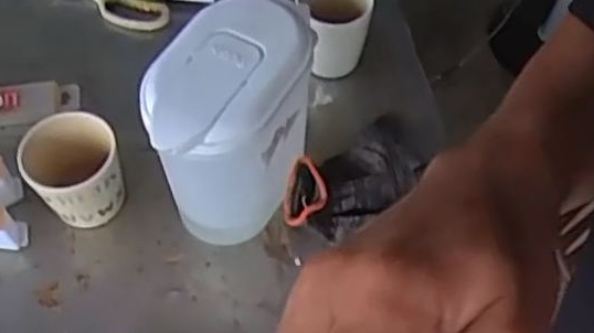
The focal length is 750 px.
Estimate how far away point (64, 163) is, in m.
0.598
